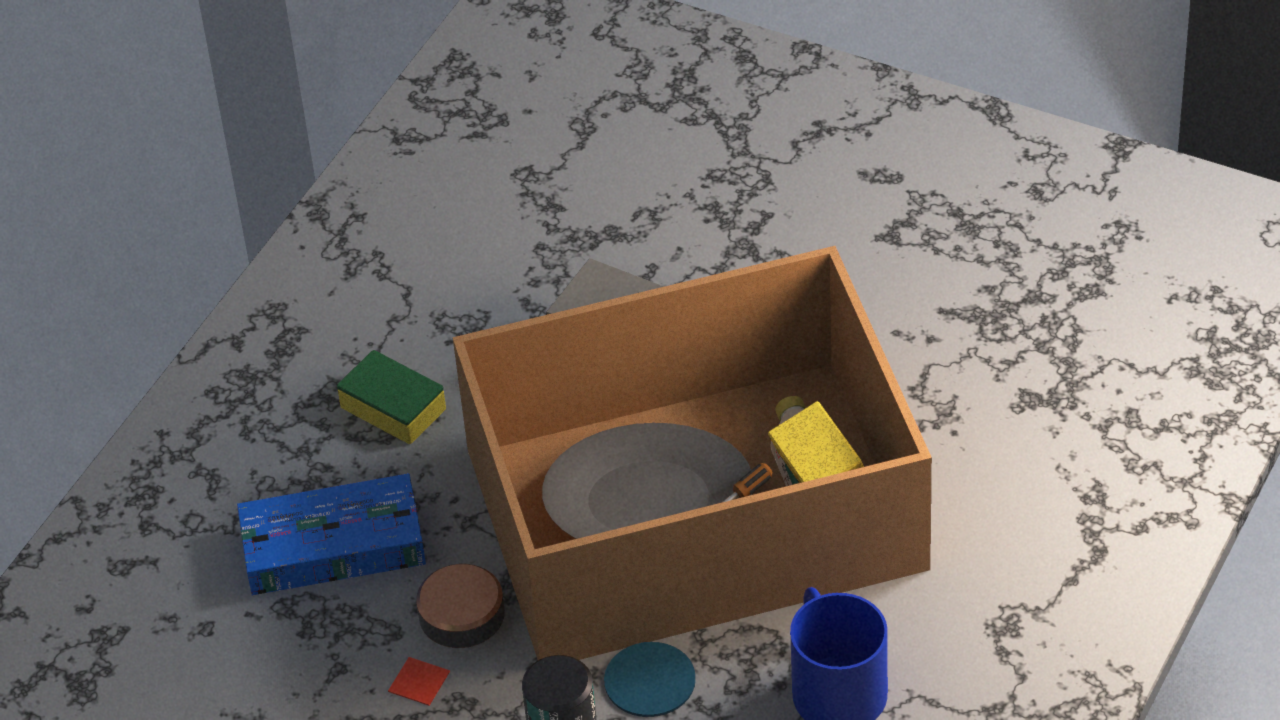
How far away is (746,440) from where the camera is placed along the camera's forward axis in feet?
11.86

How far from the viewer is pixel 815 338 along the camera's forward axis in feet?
11.95

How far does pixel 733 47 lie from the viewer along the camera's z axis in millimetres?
4026

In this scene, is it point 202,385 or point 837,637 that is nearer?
point 837,637

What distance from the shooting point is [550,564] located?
332.2cm

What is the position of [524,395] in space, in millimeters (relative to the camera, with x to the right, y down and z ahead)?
(-118, 36, 3582)

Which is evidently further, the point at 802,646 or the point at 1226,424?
the point at 1226,424

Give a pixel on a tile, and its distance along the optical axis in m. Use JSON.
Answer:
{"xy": [419, 681], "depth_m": 3.427}

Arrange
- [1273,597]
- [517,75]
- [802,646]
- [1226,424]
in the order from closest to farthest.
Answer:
1. [802,646]
2. [1226,424]
3. [517,75]
4. [1273,597]

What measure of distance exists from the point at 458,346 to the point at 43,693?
1.739 ft

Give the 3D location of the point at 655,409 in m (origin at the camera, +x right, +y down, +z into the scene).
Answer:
(0.016, 0.051, 3.651)

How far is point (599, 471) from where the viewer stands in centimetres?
356.6

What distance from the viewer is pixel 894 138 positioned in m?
3.91

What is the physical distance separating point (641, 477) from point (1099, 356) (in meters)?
0.51

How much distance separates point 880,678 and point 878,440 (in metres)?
0.30

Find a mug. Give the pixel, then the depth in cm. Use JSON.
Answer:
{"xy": [839, 658], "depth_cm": 341.6}

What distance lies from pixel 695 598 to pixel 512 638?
189mm

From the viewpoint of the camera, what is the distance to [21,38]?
5.35 m

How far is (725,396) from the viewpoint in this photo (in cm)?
365.8
